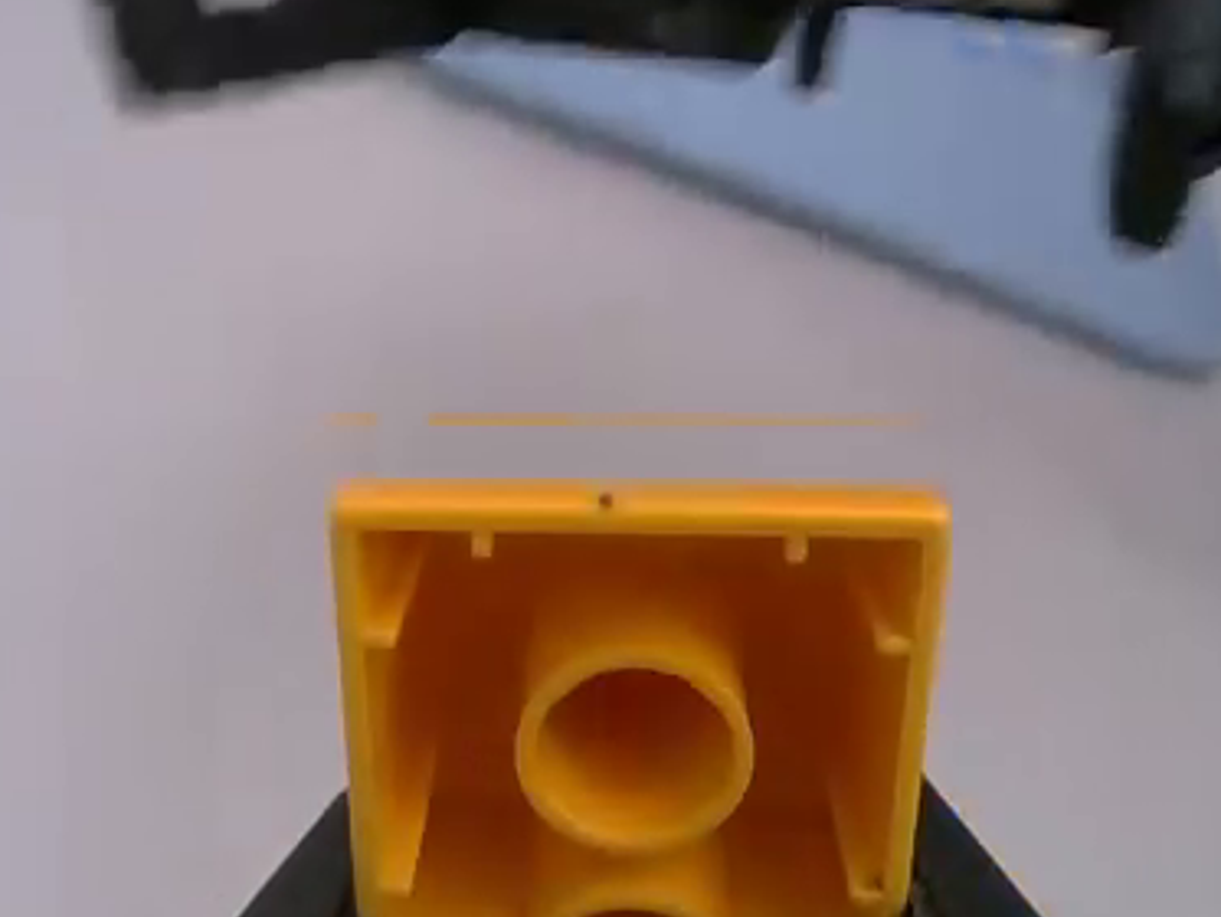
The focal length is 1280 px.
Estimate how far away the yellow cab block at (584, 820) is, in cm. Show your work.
True span ≈ 3.1 cm
Opposite edges: (355, 820), (911, 820)
Span in pixels = 911 - 355 = 556 px
Distance = focal length × true span / span in pixels = 1280 × 3.1 / 556 = 7.1 cm
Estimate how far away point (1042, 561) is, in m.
0.421
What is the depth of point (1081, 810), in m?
0.352
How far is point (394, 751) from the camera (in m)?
0.072
